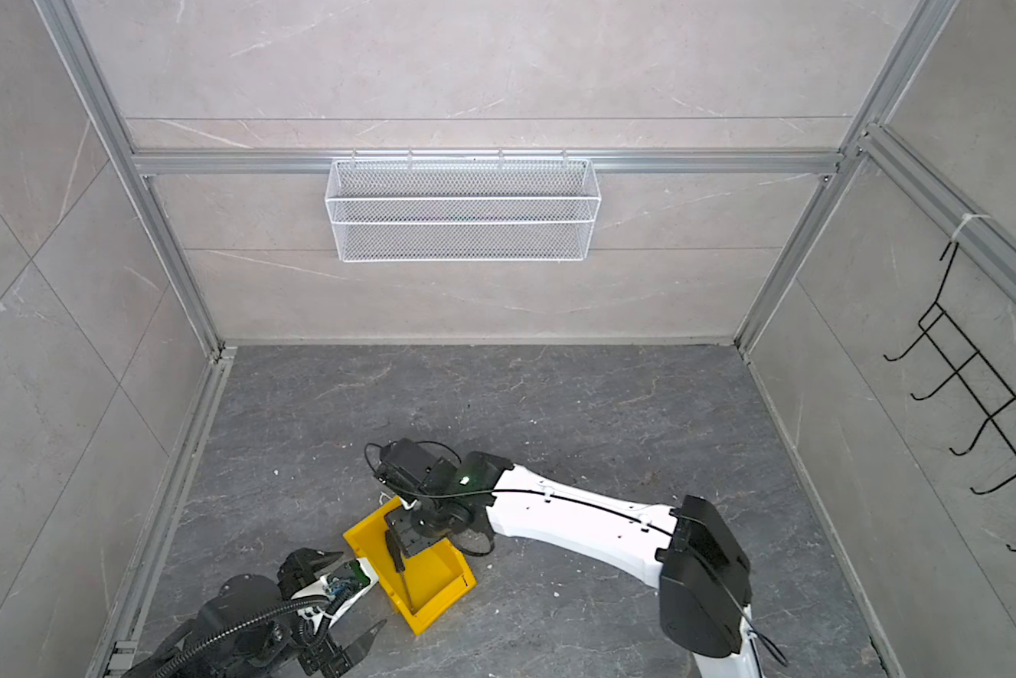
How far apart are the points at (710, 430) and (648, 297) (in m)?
0.304
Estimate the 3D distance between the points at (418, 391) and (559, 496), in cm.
63.1
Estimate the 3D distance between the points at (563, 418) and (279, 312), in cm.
64.2
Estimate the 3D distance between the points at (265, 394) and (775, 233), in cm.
105.2
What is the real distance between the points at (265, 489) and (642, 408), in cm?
74.4
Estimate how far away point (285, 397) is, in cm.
113.9
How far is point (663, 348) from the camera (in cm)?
123.7
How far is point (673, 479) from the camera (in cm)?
102.2
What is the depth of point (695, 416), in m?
1.117
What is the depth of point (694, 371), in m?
1.196
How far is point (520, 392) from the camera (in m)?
1.149
